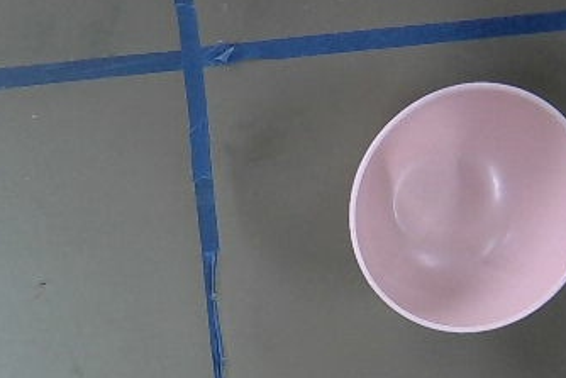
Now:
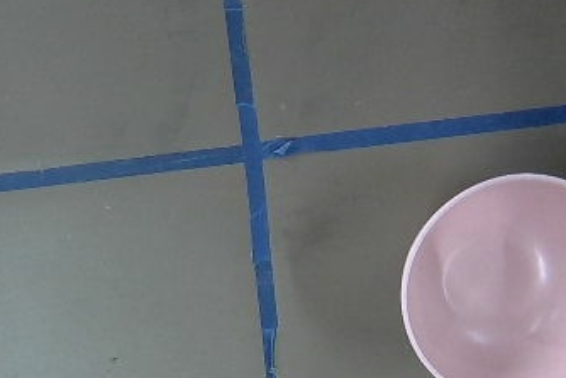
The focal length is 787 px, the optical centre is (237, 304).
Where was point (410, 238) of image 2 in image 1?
[360, 153]
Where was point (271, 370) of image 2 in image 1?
[212, 296]
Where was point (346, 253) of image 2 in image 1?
[292, 171]
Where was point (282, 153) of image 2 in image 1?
[224, 60]
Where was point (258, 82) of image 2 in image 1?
out of view
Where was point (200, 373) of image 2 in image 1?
[136, 299]
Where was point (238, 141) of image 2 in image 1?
[176, 46]
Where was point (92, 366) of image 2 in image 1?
[19, 291]
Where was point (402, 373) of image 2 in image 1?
[349, 300]
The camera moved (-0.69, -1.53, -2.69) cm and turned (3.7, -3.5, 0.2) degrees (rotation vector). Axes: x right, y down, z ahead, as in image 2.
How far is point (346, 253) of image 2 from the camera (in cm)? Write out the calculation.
In image 1: (292, 171)
Lens distortion: small
With the camera's turn undone = (292, 171) rotated by (-3.7, 3.5, -0.2) degrees = (340, 222)
Shift in y = 222 - 253 = -31 px
Pixels from centre = 222 - 304 = -82 px
Depth = (focal length · move down - pixels from centre · move ahead) / shift = (787 · (-1.53) - (-82) · (-2.69)) / (-31) = (-1204.11 - 220.58) / (-31) = -1424.69 / (-31) = 46.0 cm
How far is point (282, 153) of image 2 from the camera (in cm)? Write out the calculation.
In image 1: (224, 60)
Lens distortion: small
With the camera's turn undone = (224, 60) rotated by (-3.7, 3.5, -0.2) degrees = (271, 114)
Shift in y = 114 - 153 = -39 px
Pixels from centre = 114 - 304 = -190 px
Depth = (focal length · move down - pixels from centre · move ahead) / shift = (787 · (-1.53) - (-190) · (-2.69)) / (-39) = (-1204.11 - 511.1) / (-39) = -1715.21 / (-39) = 44.0 cm
